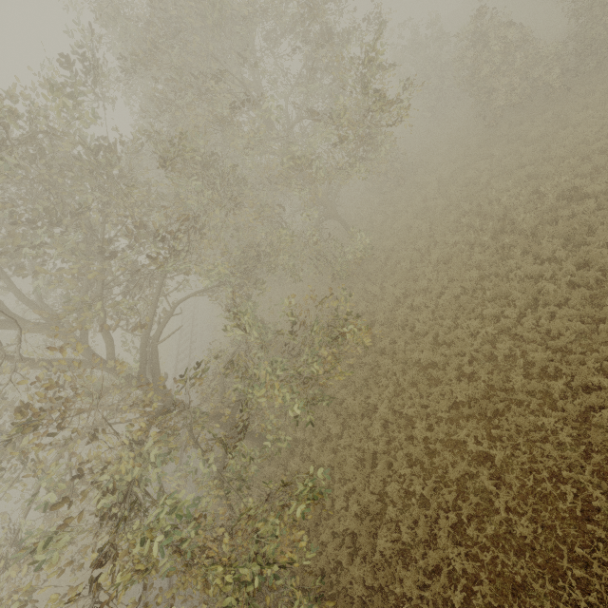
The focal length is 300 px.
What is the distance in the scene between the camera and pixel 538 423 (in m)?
8.72

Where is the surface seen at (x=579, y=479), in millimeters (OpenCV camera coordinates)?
(7145, 4538, 7871)

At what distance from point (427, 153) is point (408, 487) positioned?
66.9 ft

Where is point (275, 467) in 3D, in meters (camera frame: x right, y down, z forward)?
(-1.28, 7.26, 13.47)

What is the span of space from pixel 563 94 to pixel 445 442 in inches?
756

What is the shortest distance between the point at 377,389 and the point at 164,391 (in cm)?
812

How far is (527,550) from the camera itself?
770 centimetres

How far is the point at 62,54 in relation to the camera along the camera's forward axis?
23.1ft

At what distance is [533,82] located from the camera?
17.3 metres

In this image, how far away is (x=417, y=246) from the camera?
1597 cm

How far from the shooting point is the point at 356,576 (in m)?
9.13

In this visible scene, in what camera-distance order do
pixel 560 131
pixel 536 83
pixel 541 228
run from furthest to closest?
pixel 536 83 → pixel 560 131 → pixel 541 228

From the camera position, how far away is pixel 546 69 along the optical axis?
1587cm

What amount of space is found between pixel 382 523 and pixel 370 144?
599 inches

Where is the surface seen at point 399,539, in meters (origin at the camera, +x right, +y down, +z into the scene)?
(2.95, 7.27, 9.40)

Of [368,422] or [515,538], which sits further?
[368,422]

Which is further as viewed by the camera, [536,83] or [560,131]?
[536,83]

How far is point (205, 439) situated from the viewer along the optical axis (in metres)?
7.98

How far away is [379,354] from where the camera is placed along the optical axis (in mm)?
13672

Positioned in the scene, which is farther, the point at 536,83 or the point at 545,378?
the point at 536,83

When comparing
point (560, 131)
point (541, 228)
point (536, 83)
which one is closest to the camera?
point (541, 228)

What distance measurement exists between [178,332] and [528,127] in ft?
95.1

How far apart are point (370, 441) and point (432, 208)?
12849 millimetres
